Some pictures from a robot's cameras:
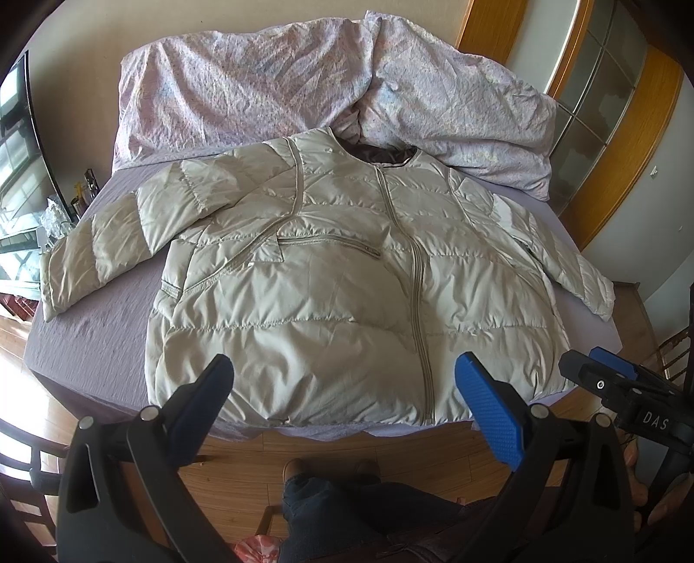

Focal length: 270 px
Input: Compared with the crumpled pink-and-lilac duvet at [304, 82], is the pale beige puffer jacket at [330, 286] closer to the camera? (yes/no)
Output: Yes.
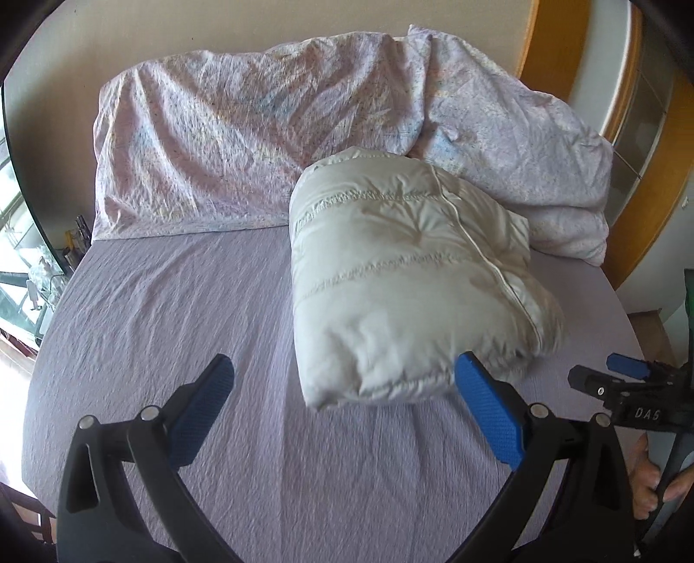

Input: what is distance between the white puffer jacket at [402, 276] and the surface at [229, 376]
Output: 14 cm.
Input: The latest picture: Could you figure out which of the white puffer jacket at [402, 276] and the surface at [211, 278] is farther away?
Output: The surface at [211, 278].
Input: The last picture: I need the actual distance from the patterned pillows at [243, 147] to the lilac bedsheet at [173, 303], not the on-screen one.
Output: 23 cm.
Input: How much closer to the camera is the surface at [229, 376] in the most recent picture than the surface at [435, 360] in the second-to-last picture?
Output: 17 cm.
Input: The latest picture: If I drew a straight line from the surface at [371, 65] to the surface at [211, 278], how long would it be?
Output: 36 cm.
